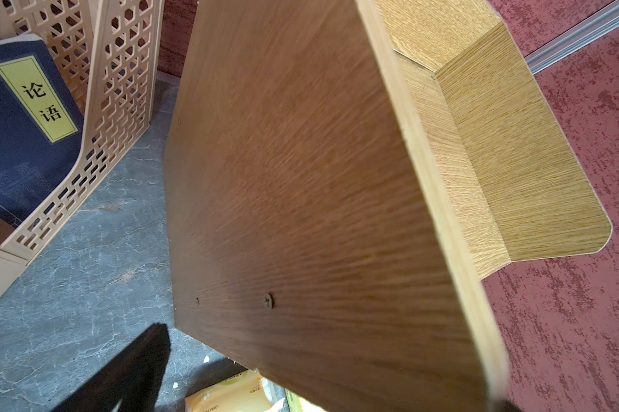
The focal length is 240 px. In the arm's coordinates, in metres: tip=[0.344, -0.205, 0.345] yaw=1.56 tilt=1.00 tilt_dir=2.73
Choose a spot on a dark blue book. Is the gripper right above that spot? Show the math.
Dark blue book: at (13, 113)
Where the gripper would land: (167, 316)
Gap right in the image ≈ -0.192 m
Gap up in the image ≈ 0.181 m
Image right, in the arm's axes = (cos(yaw), sin(yaw)) = (cos(1.56), sin(1.56)) = (0.011, 1.000)
Image up, in the arm's axes = (-sin(yaw), cos(yaw)) = (-1.000, 0.011)
Move = gap right × image right + gap up × image up = -0.192 × (0.011, 1.000) + 0.181 × (-1.000, 0.011) = (-0.183, -0.190) m
New position = tip + move = (0.344, -0.205) + (-0.183, -0.190) = (0.161, -0.395) m
Distance to move = √((-0.183)² + (-0.190)²) = 0.264 m
Lined up (within 0.02 m)? 0.264 ≥ 0.02, so no
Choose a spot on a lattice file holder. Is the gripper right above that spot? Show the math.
Lattice file holder: at (100, 30)
Where the gripper would land: (167, 316)
Gap right in the image ≈ -0.118 m
Gap up in the image ≈ 0.205 m
Image right, in the arm's axes = (cos(yaw), sin(yaw)) = (cos(1.56), sin(1.56)) = (0.011, 1.000)
Image up, in the arm's axes = (-sin(yaw), cos(yaw)) = (-1.000, 0.011)
Move = gap right × image right + gap up × image up = -0.118 × (0.011, 1.000) + 0.205 × (-1.000, 0.011) = (-0.206, -0.116) m
New position = tip + move = (0.344, -0.205) + (-0.206, -0.116) = (0.138, -0.321) m
Distance to move = √((-0.206)² + (-0.116)²) = 0.236 m
Lined up (within 0.02 m)? 0.236 ≥ 0.02, so no
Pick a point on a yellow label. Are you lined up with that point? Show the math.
Yellow label: at (22, 74)
Where the gripper would land: (167, 316)
Gap right in the image ≈ -0.185 m
Gap up in the image ≈ 0.204 m
Image right, in the arm's axes = (cos(yaw), sin(yaw)) = (cos(1.56), sin(1.56)) = (0.011, 1.000)
Image up, in the arm's axes = (-sin(yaw), cos(yaw)) = (-1.000, 0.011)
Move = gap right × image right + gap up × image up = -0.185 × (0.011, 1.000) + 0.204 × (-1.000, 0.011) = (-0.206, -0.183) m
New position = tip + move = (0.344, -0.205) + (-0.206, -0.183) = (0.138, -0.388) m
Distance to move = √((-0.206)² + (-0.183)²) = 0.276 m
Lined up (within 0.02 m)? 0.276 ≥ 0.02, so no
